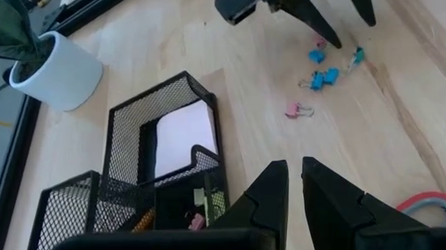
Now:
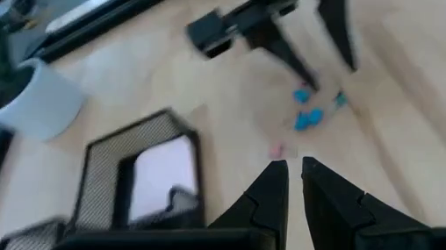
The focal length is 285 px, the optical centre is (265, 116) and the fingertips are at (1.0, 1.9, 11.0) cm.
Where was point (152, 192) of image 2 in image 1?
[175, 151]
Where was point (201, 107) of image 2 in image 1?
[218, 71]
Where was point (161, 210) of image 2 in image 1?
[184, 167]
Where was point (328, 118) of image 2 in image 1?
[345, 76]
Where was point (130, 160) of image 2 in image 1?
[152, 123]
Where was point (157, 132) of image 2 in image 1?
[176, 96]
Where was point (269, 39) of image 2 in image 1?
[292, 3]
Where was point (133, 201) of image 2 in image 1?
[156, 160]
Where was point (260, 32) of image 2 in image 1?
out of view
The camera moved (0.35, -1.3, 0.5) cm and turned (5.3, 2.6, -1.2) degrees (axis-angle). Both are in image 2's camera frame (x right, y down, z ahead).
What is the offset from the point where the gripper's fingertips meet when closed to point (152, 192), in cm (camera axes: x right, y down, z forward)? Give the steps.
Match in image 1: (175, 151)
Lens distortion: small
Corrected for the turn = (175, 151) rotated by (-5.3, -2.6, 1.2) degrees = (158, 177)
Shift in y = 177 - 192 = -15 px
Pixels from centre = 177 - 116 = 61 px
Depth = (focal length · move down - pixels from centre · move ahead) / shift = (285 · (-1.3) - 61 · 0.5) / (-15) = (-370.5 - 30.5) / (-15) = -401 / (-15) = 26.7 cm
Right of the camera = (x - centre x) · depth / focal length = (152 - 265) · 26.7 / 285 = -10.6 cm
Down from the camera = (y - centre y) · depth / focal length = (192 - 116) · 26.7 / 285 = 7.1 cm
From the fingertips = (right, down, depth) - fingertips = (-10.6, 7.1, 26.7) - (1.0, 1.9, 11.0) = (-11.6, 5.2, 15.7) cm
Would the fingertips close on that exact spot? no
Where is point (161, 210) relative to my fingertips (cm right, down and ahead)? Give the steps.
Match in image 1: (184, 167)
Lens distortion: small
Corrected for the turn = (184, 167) rotated by (-5.3, -2.6, 1.2) degrees = (167, 194)
Shift in y = 194 - 210 = -16 px
Pixels from centre = 194 - 116 = 78 px
Depth = (focal length · move down - pixels from centre · move ahead) / shift = (285 · (-1.3) - 78 · 0.5) / (-16) = (-370.5 - 39) / (-16) = -409.5 / (-16) = 25.6 cm
Right of the camera ≈ -9.5 cm
Down from the camera ≈ 8.4 cm
From the fingertips = (right, down, depth) - fingertips = (-9.5, 8.4, 25.6) - (1.0, 1.9, 11.0) = (-10.5, 6.5, 14.6) cm
Would the fingertips close on that exact spot? no
